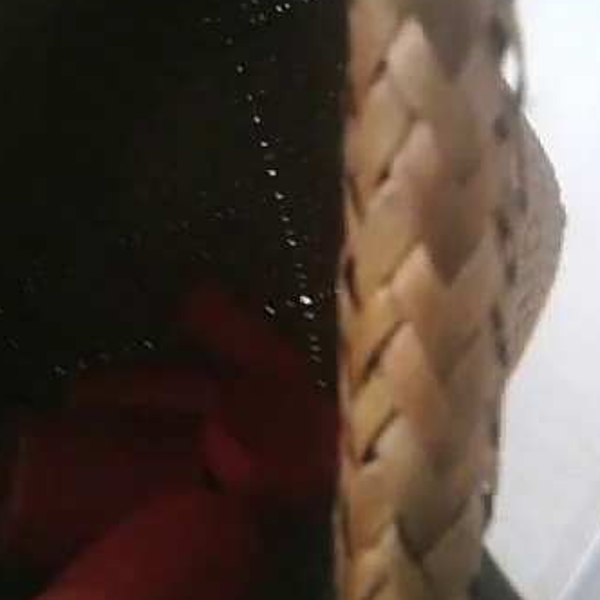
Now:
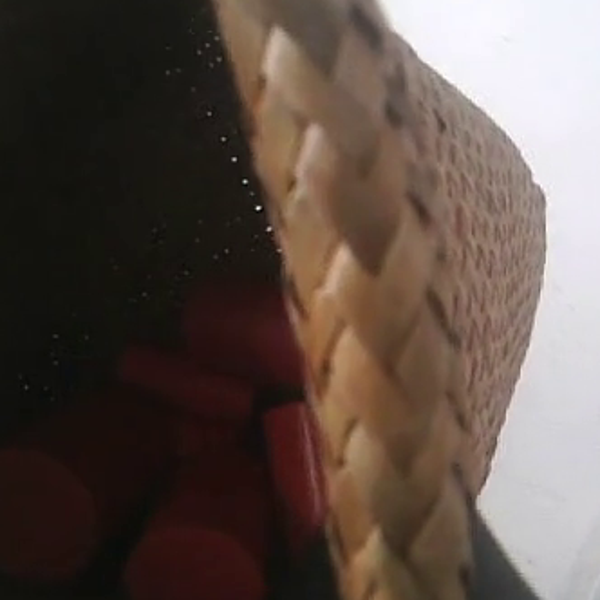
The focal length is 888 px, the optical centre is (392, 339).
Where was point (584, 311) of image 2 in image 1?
[555, 366]
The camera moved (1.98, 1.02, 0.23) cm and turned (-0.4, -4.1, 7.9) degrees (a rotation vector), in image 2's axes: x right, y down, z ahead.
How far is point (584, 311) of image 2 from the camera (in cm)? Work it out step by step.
In image 1: (555, 366)
Lens distortion: small
Without the rotation = (555, 366) rotated by (0.4, 4.1, -7.9) degrees = (623, 333)
Disparity in x = 623 − 584 = 39 px
Pixels from centre = 623 − 392 = 231 px
Depth = (focal length × move right − pixels from centre × move ahead) ÷ disparity = (888 × 1.98 − 231 × 0.23) ÷ 39 = (1758.24 − 53.13) ÷ 39 = 1705.11 ÷ 39 = 43.7 cm
